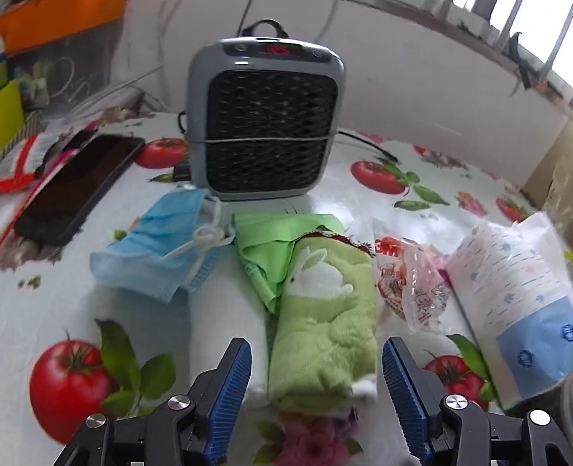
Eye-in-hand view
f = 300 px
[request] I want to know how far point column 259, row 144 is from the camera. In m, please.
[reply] About 0.211 metres.
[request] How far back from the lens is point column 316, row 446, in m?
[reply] About 0.126 metres.
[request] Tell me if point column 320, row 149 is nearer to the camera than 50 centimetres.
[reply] Yes.
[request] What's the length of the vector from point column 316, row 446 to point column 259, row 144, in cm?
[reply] About 19.8 centimetres.
